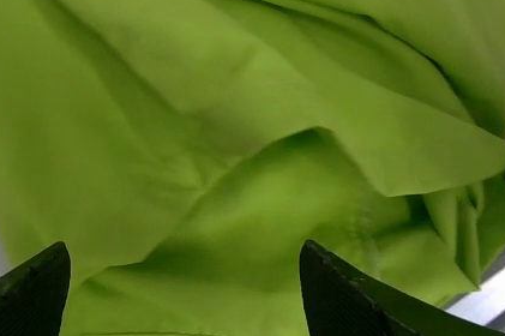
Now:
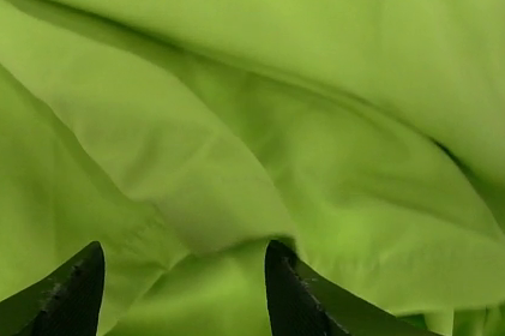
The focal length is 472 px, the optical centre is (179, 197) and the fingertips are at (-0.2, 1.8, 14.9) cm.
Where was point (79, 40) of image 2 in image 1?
out of view
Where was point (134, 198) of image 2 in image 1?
[183, 112]
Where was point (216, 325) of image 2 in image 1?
[257, 233]
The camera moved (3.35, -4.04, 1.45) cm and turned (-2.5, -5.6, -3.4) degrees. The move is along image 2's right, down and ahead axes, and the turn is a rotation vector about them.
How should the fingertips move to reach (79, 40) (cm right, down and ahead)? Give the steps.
Match in image 1: out of view, so can't triangulate
Depth ≈ 16.6 cm
Right of the camera = (x − centre x) × depth ÷ focal length = (79 − 179) × 16.6 ÷ 472 = -3.5 cm
Down from the camera = (y − centre y) × depth ÷ focal length = (40 − 197) × 16.6 ÷ 472 = -5.5 cm
Offset = (right, down, depth) − fingertips = (-3.5, -5.5, 16.6) − (-0.2, 1.8, 14.9) = (-3.3, -7.3, 1.7) cm
Between the fingers? no
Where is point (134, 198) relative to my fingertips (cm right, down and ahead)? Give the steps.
Match in image 1: (183, 112)
Lens distortion: small
Corrected for the turn = (183, 112) rotated by (2.5, 5.6, 3.4) degrees = (235, 92)
Parallax in y = 92 − 198 = -106 px
Pixels from centre = 92 − 197 = -105 px
Depth = (focal length × move down − pixels from centre × move ahead) ÷ parallax = (472 × (-4.04) − (-105) × 1.45) ÷ (-106) = (-1906.88 − (-152.25)) ÷ (-106) = -1754.63 ÷ (-106) = 16.6 cm
Right of the camera = (x − centre x) × depth ÷ focal length = (134 − 179) × 16.6 ÷ 472 = -1.6 cm
Down from the camera = (y − centre y) × depth ÷ focal length = (198 − 197) × 16.6 ÷ 472 = 0.0 cm
Offset = (right, down, depth) − fingertips = (-1.6, 0.0, 16.6) − (-0.2, 1.8, 14.9) = (-1.4, -1.8, 1.7) cm
Between the fingers? no
